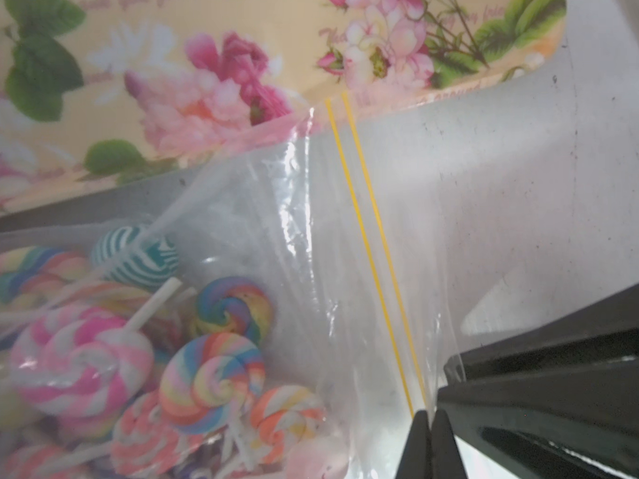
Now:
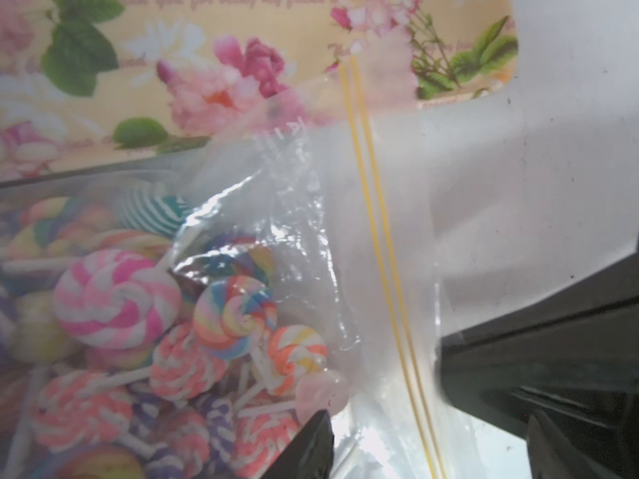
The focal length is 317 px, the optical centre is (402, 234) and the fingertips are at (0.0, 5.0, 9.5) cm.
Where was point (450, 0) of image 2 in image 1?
out of view
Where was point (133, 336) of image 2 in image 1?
[94, 405]
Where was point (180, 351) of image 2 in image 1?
[146, 424]
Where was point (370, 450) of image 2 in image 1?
out of view
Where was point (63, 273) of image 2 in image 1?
[21, 333]
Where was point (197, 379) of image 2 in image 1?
[169, 452]
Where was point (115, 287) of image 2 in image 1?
[75, 350]
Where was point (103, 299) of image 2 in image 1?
[61, 364]
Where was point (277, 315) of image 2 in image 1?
[265, 377]
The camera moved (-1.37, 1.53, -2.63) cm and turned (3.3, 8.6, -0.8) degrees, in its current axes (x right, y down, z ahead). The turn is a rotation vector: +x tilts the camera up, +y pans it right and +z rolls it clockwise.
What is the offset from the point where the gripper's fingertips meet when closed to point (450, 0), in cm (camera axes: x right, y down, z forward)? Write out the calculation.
Same point in image 1: out of view, so can't triangulate
Estimated depth ≈ 15.5 cm
Right of the camera ≈ 2.3 cm
Down from the camera ≈ -10.8 cm
From the fingertips = (right, down, depth) - fingertips = (2.3, -10.8, 15.5) - (0.0, 5.0, 9.5) = (2.3, -15.8, 6.0) cm
Would closing now pinch that exact spot? no
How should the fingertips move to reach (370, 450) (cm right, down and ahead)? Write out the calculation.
Same point in image 1: out of view, so can't triangulate
Estimated depth ≈ 13.5 cm
Right of the camera ≈ -1.4 cm
Down from the camera ≈ 8.6 cm
From the fingertips = (right, down, depth) - fingertips = (-1.4, 8.6, 13.5) - (0.0, 5.0, 9.5) = (-1.4, 3.6, 4.0) cm
Would closing now pinch that exact spot? no
